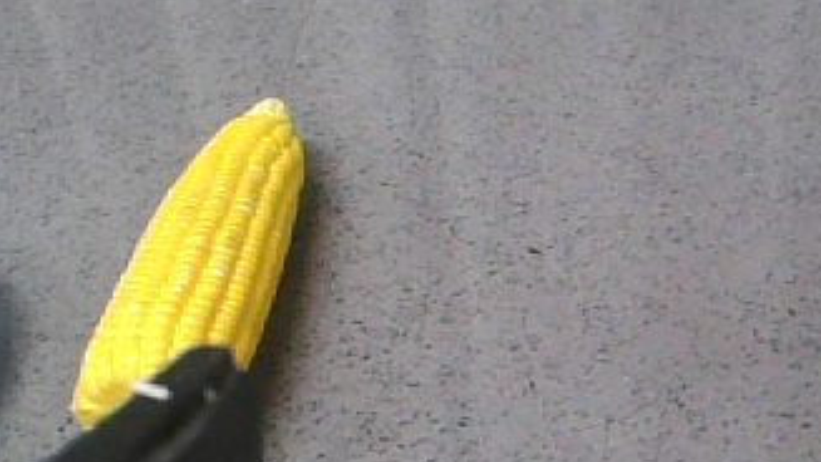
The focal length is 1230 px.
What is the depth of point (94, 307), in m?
0.45
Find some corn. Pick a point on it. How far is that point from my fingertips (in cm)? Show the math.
Where the fingertips would meet: pixel (622, 425), depth ≈ 11.7 cm
Corn: pixel (199, 279), depth ≈ 39.1 cm
Ahead = object depth − fingertip depth = 39.1 − 11.7 = 27.4 cm
Right of the fingertips ≈ -12.6 cm
Down from the fingertips ≈ 2.9 cm
Distance = √(ahead² + right² + down²) = √(27.4² + (-12.6)² + 2.9²) = 30.3 cm
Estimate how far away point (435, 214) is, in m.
0.49
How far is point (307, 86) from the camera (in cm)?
58.0
